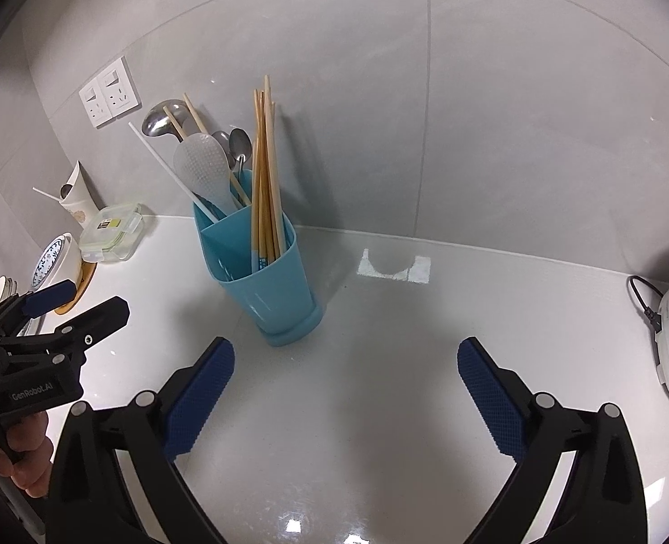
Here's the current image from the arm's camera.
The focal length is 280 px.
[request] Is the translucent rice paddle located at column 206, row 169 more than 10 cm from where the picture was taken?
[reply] yes
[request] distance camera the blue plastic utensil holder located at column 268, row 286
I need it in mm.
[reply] 226
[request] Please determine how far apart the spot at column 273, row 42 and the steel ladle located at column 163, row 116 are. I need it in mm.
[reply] 146
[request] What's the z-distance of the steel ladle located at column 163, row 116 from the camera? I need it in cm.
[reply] 23
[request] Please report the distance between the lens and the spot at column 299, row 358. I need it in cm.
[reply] 30
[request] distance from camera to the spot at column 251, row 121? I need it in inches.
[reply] 11
